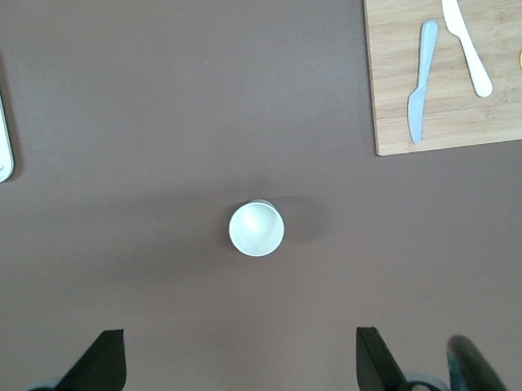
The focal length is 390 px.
Operator: Does the ray from the fingers go within 2.3 cm of the cup at pixel column 256, row 230?
Robot: No
Operator: Along the approach direction, how far is the cup at pixel column 256, row 230 past the fingertips, in cm?
Robot: 39.6 cm
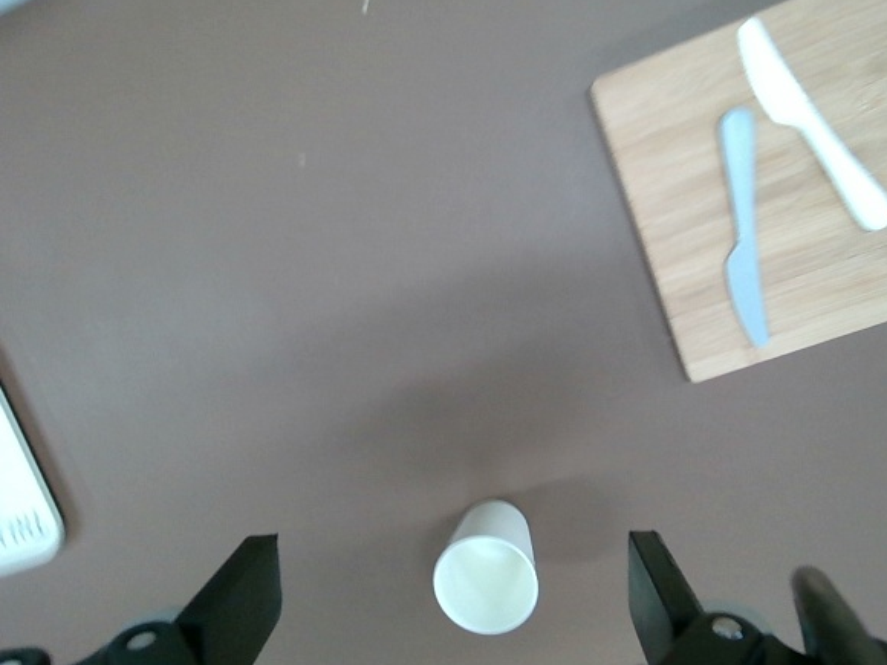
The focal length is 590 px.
Operator: Along the approach direction, how far is the cup at pixel column 484, row 580 past the fingertips, in cm?
Robot: 26.4 cm
